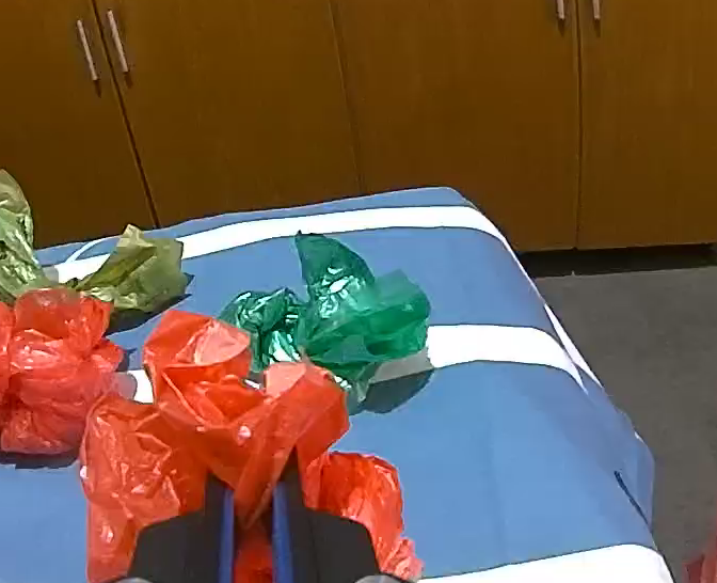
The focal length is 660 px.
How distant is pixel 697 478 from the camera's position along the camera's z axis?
0.800m

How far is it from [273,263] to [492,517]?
0.214 m

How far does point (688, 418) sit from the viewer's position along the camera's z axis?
891mm

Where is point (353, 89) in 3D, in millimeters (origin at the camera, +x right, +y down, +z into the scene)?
(-2, -319, 1005)

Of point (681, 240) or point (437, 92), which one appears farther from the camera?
point (681, 240)

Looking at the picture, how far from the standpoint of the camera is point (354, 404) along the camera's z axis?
0.279 metres

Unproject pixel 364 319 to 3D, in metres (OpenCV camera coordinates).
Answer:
(0.002, 0.012, 0.270)

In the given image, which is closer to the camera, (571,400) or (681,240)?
(571,400)

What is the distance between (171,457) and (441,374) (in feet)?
0.606

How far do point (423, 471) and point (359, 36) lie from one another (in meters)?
0.844

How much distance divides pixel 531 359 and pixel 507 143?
32.05 inches

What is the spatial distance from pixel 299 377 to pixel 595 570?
0.139 m

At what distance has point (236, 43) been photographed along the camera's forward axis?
0.965 m

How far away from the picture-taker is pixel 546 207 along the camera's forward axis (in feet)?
3.637

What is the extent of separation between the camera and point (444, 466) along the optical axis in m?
0.250

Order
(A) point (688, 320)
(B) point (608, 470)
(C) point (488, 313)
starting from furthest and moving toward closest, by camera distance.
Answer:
(A) point (688, 320)
(C) point (488, 313)
(B) point (608, 470)

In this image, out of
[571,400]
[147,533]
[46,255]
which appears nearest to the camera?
[147,533]

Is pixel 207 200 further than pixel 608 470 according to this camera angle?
Yes

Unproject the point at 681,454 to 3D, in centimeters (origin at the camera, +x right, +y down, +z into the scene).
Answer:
(47.0, 22.4, 83.9)

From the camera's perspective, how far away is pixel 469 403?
27.6 cm

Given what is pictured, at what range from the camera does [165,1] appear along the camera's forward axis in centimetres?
92.6

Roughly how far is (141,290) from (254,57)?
726 mm

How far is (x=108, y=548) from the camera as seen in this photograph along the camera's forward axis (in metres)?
0.117
